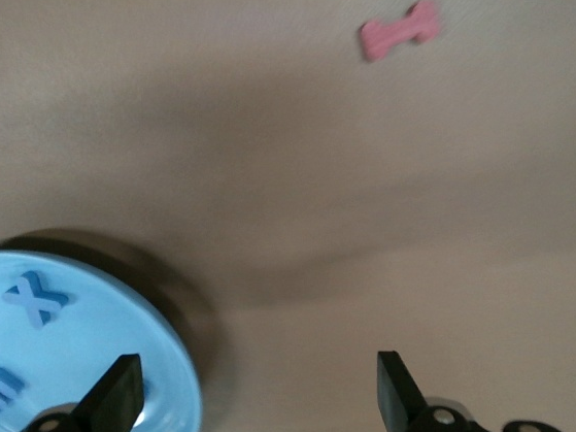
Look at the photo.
Based on this photo, what's the distance between the plate located at [110, 326] and the spot at pixel [488, 127]? I need it in centimeters. Round it. Say it as you would aloud.
Answer:
Twenty-four centimetres
camera to the plate located at [110, 326] distance pls
I need it in centimeters. Round it. Say it as you would aloud.
Answer:
Twenty-five centimetres
Estimate depth: the spot at pixel [43, 226]. I need it in centimeters. Round it. Say it as you would aloud.
Answer:
Twenty-three centimetres
Which is nearer to the camera, would you say: the spot at pixel [553, 43] or the spot at pixel [528, 412]?
Answer:
The spot at pixel [553, 43]
is the spot at pixel [425, 221] further away than 38 centimetres from cam
Answer:
No
Between the spot at pixel [18, 285] and the spot at pixel [488, 127], which is further from where the shot was taken?
Answer:
The spot at pixel [18, 285]
So how far away from us is the spot at pixel [194, 192] in this picture? I need it in centimeters. Round it. Say it as you would aloud.
Answer:
Twenty-two centimetres
